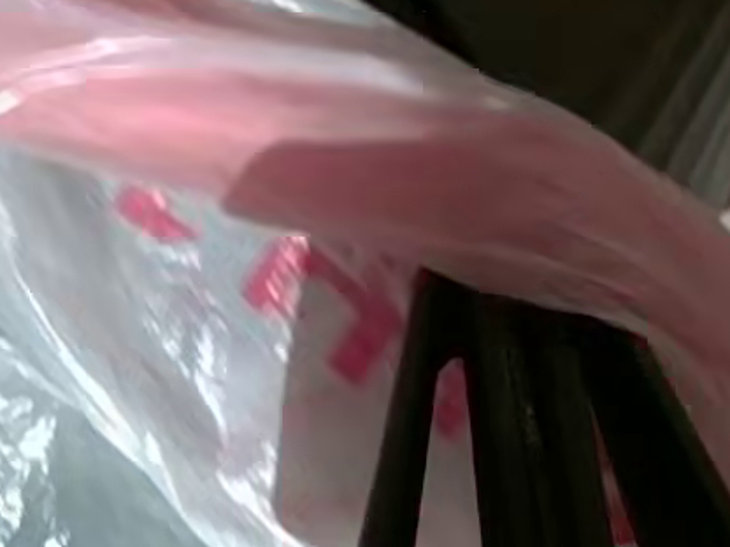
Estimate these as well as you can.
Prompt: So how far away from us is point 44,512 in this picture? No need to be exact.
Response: 9 inches

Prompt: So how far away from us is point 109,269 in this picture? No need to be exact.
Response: 6 inches

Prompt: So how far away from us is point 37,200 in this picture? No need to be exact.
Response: 6 inches

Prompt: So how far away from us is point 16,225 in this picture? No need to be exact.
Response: 6 inches

